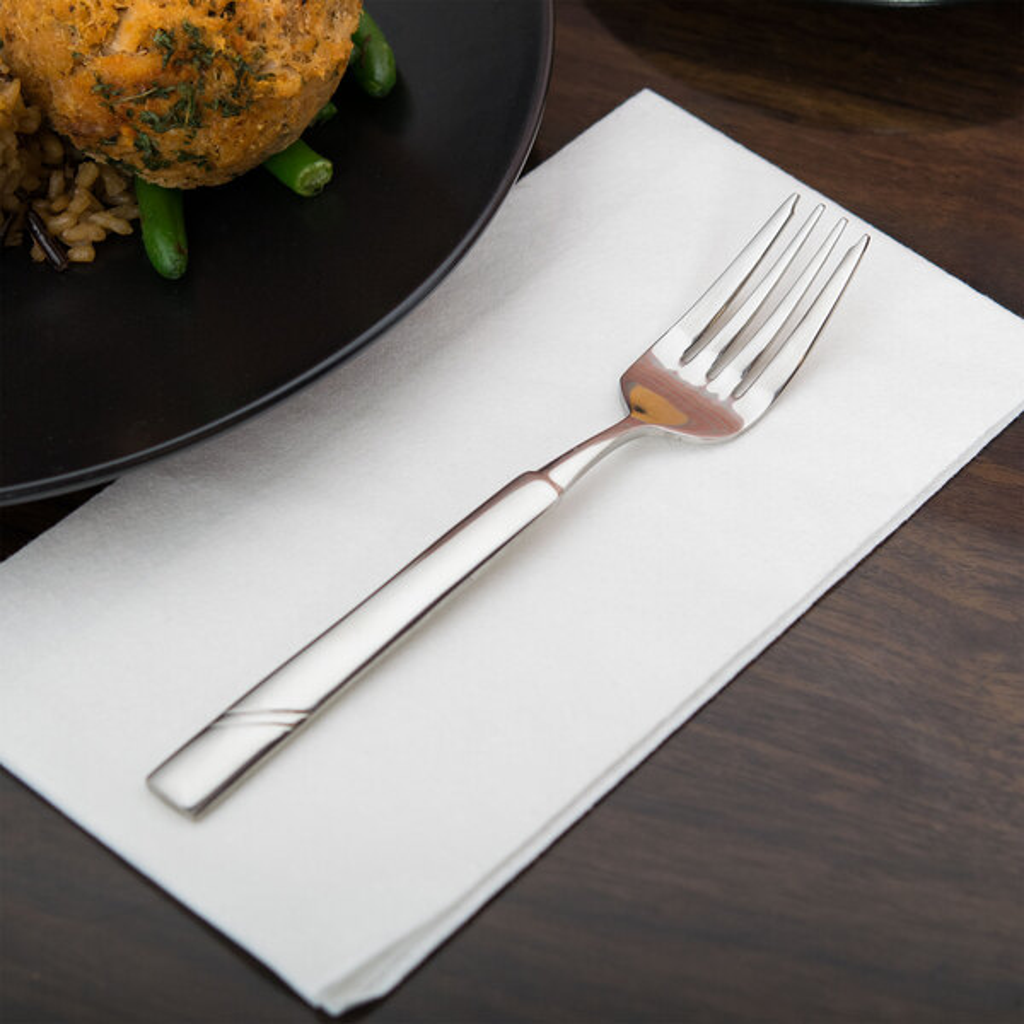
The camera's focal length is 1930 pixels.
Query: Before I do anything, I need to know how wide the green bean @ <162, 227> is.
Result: 0.8 centimetres
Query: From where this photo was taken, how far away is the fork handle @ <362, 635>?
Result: 34.5 centimetres
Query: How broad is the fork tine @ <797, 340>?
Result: 0.5 centimetres
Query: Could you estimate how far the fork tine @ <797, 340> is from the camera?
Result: 38.8 centimetres
